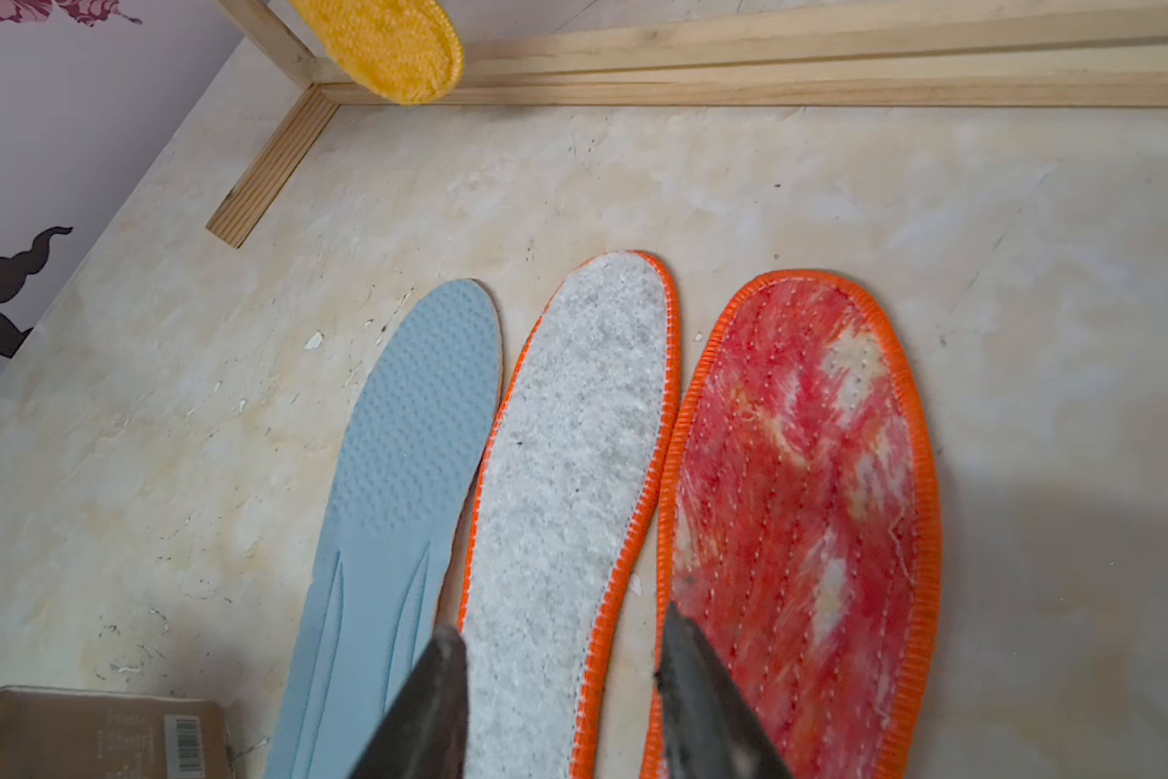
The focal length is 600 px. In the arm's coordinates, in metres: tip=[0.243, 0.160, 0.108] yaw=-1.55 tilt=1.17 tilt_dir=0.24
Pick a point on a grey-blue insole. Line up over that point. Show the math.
Grey-blue insole: pixel (424, 410)
Going straight down, the gripper lands at: (727, 719)
Error right in the image: about -0.116 m
Error up in the image: about 0.113 m
Image right, in the arm's axes = (cos(yaw), sin(yaw)) = (cos(-1.55), sin(-1.55)) = (0.021, -1.000)
Image up, in the arm's axes = (-sin(yaw), cos(yaw)) = (1.000, 0.021)
Move = error right * image right + error up * image up = -0.116 * (0.021, -1.000) + 0.113 * (1.000, 0.021) = (0.111, 0.118) m
New position = tip + move = (0.243, 0.160) + (0.111, 0.118) = (0.354, 0.278) m
Distance to move = sqrt(0.111^2 + 0.118^2) = 0.162 m
Lined up to begin with (within 0.02 m)? 0.162 >= 0.02, so no
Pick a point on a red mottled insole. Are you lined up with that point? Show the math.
Red mottled insole: pixel (799, 492)
Going straight down, the gripper lands at: (727, 719)
Error right in the image: about 0.031 m
Error up in the image: about 0.050 m
Image right, in the arm's axes = (cos(yaw), sin(yaw)) = (cos(-1.55), sin(-1.55)) = (0.021, -1.000)
Image up, in the arm's axes = (-sin(yaw), cos(yaw)) = (1.000, 0.021)
Move = error right * image right + error up * image up = 0.031 * (0.021, -1.000) + 0.050 * (1.000, 0.021) = (0.051, -0.030) m
New position = tip + move = (0.243, 0.160) + (0.051, -0.030) = (0.294, 0.130) m
Distance to move = sqrt(0.051^2 + (-0.030)^2) = 0.059 m
Lined up (within 0.02 m)? 0.059 >= 0.02, so no
